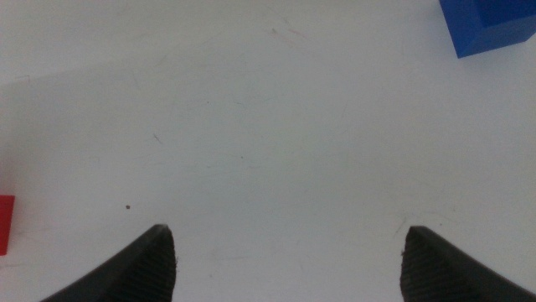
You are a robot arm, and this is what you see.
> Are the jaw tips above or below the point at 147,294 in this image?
Above
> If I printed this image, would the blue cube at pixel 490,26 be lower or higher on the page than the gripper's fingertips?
Higher
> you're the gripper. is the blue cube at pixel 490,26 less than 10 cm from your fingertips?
No
